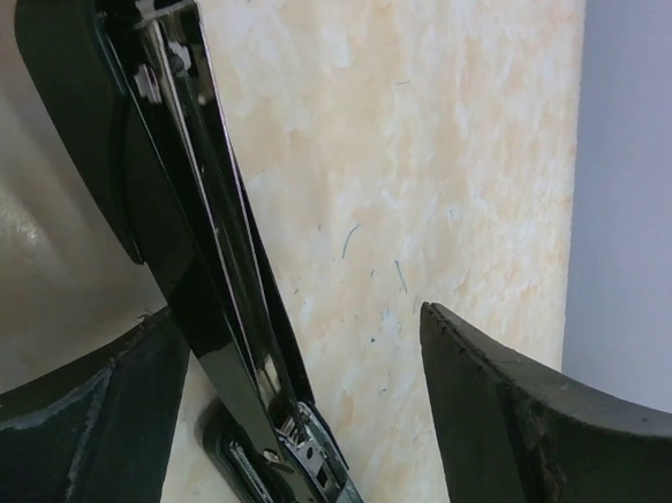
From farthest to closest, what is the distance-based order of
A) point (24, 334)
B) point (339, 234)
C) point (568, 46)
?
1. point (568, 46)
2. point (339, 234)
3. point (24, 334)

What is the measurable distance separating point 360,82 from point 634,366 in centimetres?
58.9

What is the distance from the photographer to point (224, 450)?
0.171 metres

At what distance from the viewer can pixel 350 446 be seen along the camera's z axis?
251 millimetres

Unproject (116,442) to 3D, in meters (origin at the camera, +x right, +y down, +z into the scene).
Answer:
(-0.040, 0.035, 0.089)

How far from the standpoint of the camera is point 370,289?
0.247 metres

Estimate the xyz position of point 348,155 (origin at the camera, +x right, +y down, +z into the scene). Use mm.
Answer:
(5, -42, 220)

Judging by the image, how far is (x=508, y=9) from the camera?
351 millimetres

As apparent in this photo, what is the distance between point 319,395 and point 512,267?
0.832 feet

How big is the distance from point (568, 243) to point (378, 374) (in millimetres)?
391

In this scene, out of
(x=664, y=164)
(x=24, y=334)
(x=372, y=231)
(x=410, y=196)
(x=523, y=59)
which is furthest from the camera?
(x=664, y=164)

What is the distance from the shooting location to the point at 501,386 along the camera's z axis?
0.090 meters

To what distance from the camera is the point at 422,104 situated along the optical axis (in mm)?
268

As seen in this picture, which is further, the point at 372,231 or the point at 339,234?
the point at 372,231

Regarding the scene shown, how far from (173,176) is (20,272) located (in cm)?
5.1

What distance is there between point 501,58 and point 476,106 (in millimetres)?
55

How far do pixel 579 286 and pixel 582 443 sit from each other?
64.3 cm

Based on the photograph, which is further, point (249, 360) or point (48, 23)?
point (249, 360)

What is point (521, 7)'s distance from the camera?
1.210 ft

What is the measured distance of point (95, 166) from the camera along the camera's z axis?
0.348 feet

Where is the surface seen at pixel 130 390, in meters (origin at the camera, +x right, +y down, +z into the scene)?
(-0.041, 0.028, 0.095)

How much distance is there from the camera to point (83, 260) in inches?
5.12

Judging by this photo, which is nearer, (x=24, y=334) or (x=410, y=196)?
(x=24, y=334)
